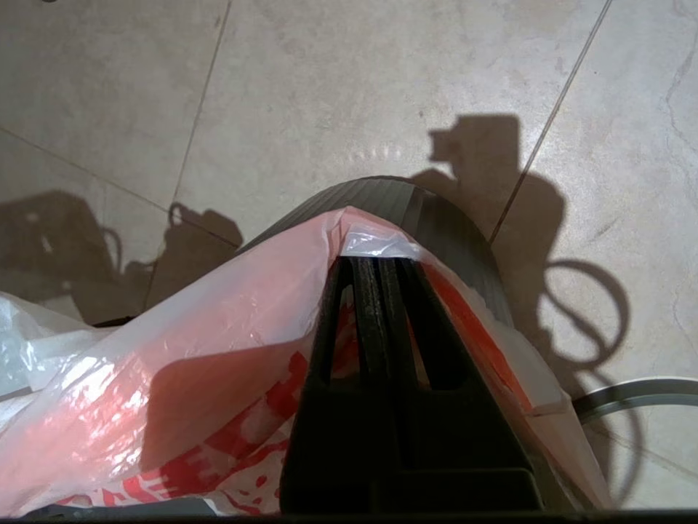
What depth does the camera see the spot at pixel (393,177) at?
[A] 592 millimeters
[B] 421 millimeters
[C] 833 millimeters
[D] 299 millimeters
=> [B] 421 millimeters
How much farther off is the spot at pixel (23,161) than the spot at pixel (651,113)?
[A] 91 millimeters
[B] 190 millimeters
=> [B] 190 millimeters
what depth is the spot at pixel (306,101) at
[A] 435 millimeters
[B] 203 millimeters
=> [A] 435 millimeters
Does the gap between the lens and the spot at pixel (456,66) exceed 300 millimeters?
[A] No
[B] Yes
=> [B] Yes
